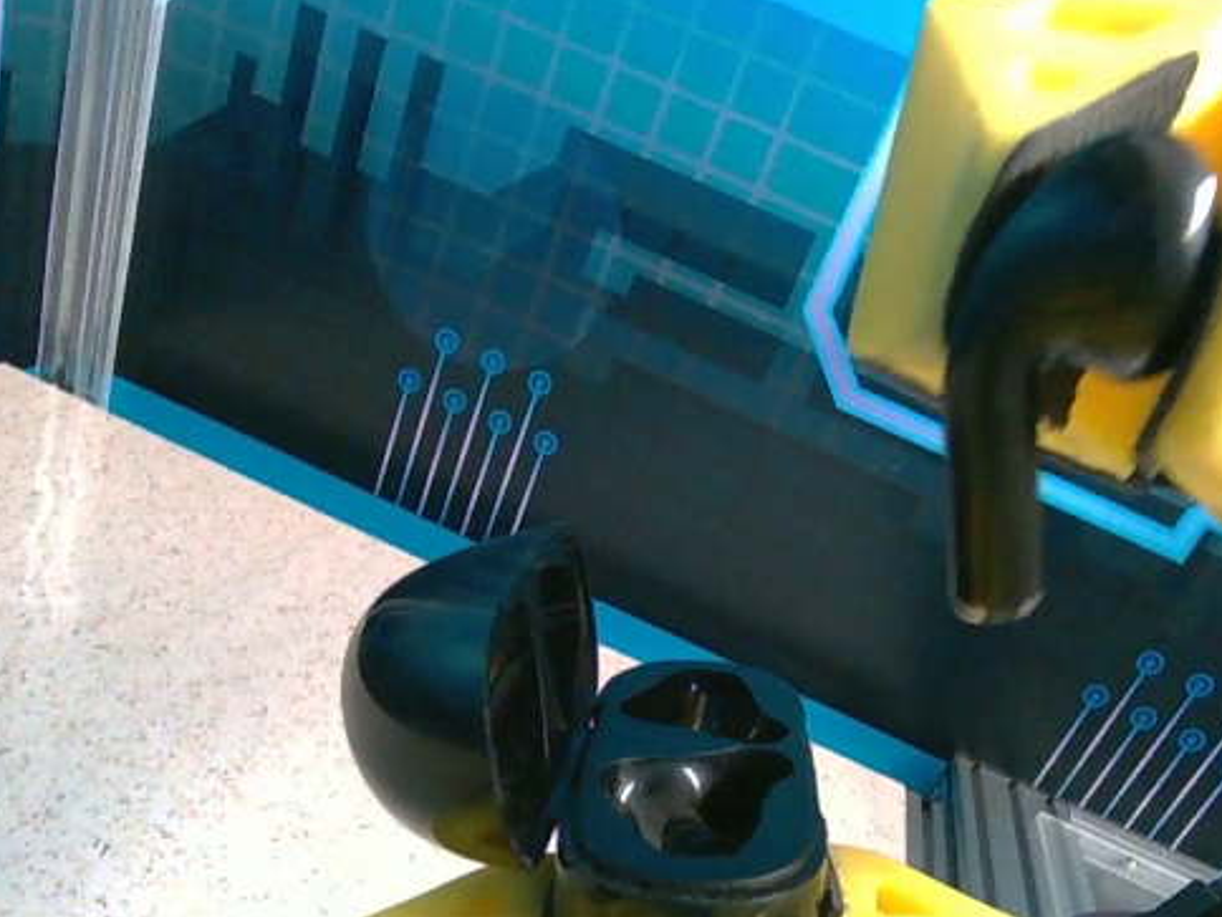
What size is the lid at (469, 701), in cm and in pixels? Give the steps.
Physical size ≈ 2.6 cm
Endpoints: (469, 549), (469, 857)
Size in the image = 857 − 549 = 308 px
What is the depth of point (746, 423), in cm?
67.2
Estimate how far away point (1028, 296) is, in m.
0.06
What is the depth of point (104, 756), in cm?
43.7
